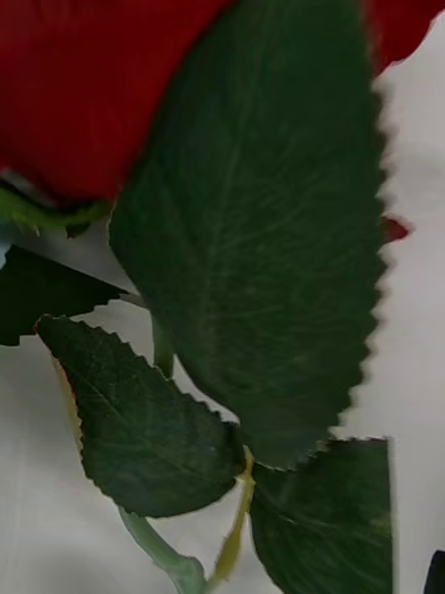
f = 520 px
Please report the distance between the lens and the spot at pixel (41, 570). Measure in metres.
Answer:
0.133
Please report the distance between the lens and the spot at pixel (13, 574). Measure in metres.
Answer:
0.133
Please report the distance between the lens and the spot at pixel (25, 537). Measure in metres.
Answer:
0.132
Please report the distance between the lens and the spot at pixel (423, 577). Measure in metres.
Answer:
0.135
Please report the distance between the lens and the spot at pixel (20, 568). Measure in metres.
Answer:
0.133
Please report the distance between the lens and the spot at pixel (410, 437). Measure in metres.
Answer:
0.131
